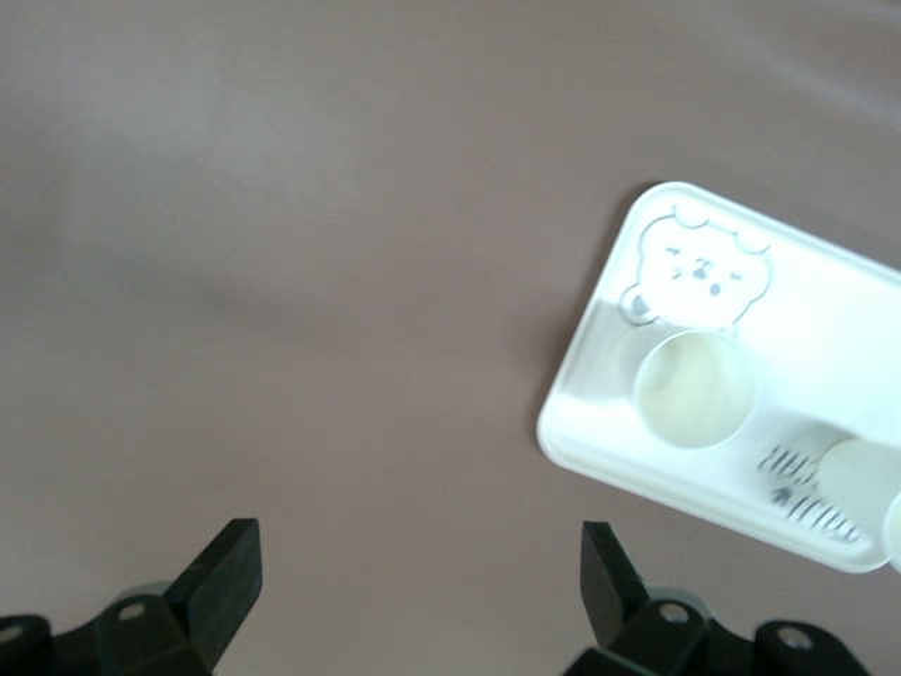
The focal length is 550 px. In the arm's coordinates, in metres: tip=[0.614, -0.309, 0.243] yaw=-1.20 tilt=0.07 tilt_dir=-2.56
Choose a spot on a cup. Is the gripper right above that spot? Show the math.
Cup: pixel (693, 376)
Where the gripper would land: (436, 376)
Gap right in the picture ≈ 0.191 m
Gap up in the picture ≈ -0.003 m
Picture right, in the arm's axes = (cos(yaw), sin(yaw)) = (cos(-1.20), sin(-1.20)) = (0.362, -0.932)
Picture up, in the arm's axes = (-sin(yaw), cos(yaw)) = (0.932, 0.362)
Move = gap right × picture right + gap up × picture up = 0.191 × (0.362, -0.932) + (-0.003) × (0.932, 0.362) = (0.066, -0.179) m
Target = tip + move = (0.614, -0.309) + (0.066, -0.179) = (0.680, -0.488) m
Length of the move = √(0.066² + (-0.179)²) = 0.191 m
Lined up (within 0.02 m)? 0.191 ≥ 0.02, so no
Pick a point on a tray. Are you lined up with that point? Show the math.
Tray: pixel (698, 261)
Where the gripper would land: (436, 376)
Gap right in the picture ≈ 0.191 m
Gap up in the picture ≈ 0.081 m
Picture right, in the arm's axes = (cos(yaw), sin(yaw)) = (cos(-1.20), sin(-1.20)) = (0.362, -0.932)
Picture up, in the arm's axes = (-sin(yaw), cos(yaw)) = (0.932, 0.362)
Move = gap right × picture right + gap up × picture up = 0.191 × (0.362, -0.932) + 0.081 × (0.932, 0.362) = (0.145, -0.149) m
Target = tip + move = (0.614, -0.309) + (0.145, -0.149) = (0.759, -0.458) m
Length of the move = √(0.145² + (-0.149)²) = 0.208 m
Lined up (within 0.02 m)? 0.208 ≥ 0.02, so no
